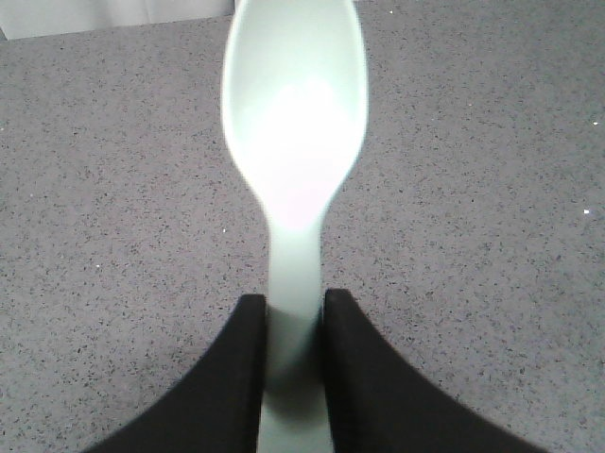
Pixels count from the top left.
Which of the spoon located at <294, 171> and the spot at <173, 145> is at the front, depth-wise?
Answer:
The spoon located at <294, 171>.
So how far is the spoon located at <294, 171> from the spot at <554, 187>, in centimeters?
Answer:
About 43.1 cm.
Along the viewing direction, how far away is the spot at <423, 355>, in centimeters?
Answer:
About 38.7 cm.
